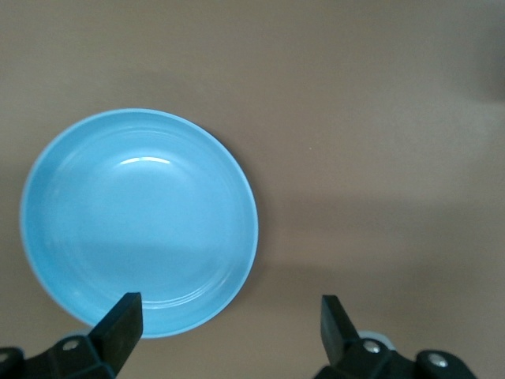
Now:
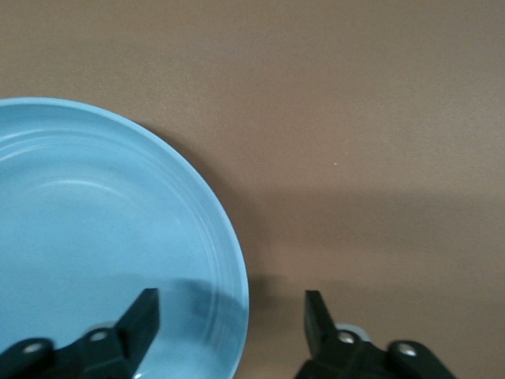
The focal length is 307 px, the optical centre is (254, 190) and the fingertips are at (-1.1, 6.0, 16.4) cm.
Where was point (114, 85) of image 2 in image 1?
[174, 99]
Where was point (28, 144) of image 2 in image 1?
[122, 136]
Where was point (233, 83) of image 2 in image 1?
[247, 98]
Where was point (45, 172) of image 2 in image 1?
[131, 153]
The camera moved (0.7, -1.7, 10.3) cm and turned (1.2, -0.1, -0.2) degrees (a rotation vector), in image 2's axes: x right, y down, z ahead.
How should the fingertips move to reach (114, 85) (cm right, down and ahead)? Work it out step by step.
Match in image 1: (174, 99)
Lens distortion: small
With the camera's turn undone = (174, 99) rotated by (-1.2, 0.1, 0.2) degrees = (175, 106)
Parallax in x = 175 - 114 = 61 px
Pixels from centre = 175 - 254 = -79 px
Depth = (focal length * move right - pixels from centre * move ahead) / parallax = (307 * 0.7 - (-79) * 10.3) / 61 = (214.9 - (-813.7)) / 61 = 1028.6 / 61 = 16.9 cm
Right of the camera ~ -7.8 cm
Down from the camera ~ -5.9 cm
From the fingertips = (right, down, depth) - fingertips = (-7.8, -5.9, 16.9) - (-1.1, 6.0, 16.4) = (-6.7, -11.9, 0.5) cm
Between the fingers? no
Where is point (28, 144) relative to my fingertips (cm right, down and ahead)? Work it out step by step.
Match in image 1: (122, 136)
Lens distortion: small
With the camera's turn undone = (122, 136) rotated by (-1.2, 0.1, 0.2) degrees = (123, 142)
Parallax in x = 123 - 28 = 95 px
Pixels from centre = 123 - 254 = -131 px
Depth = (focal length * move right - pixels from centre * move ahead) / parallax = (307 * 0.7 - (-131) * 10.3) / 95 = (214.9 - (-1349.3)) / 95 = 1564.2 / 95 = 16.5 cm
Right of the camera ~ -12.4 cm
Down from the camera ~ -2.5 cm
From the fingertips = (right, down, depth) - fingertips = (-12.4, -2.5, 16.5) - (-1.1, 6.0, 16.4) = (-11.3, -8.5, 0.1) cm
Between the fingers? no
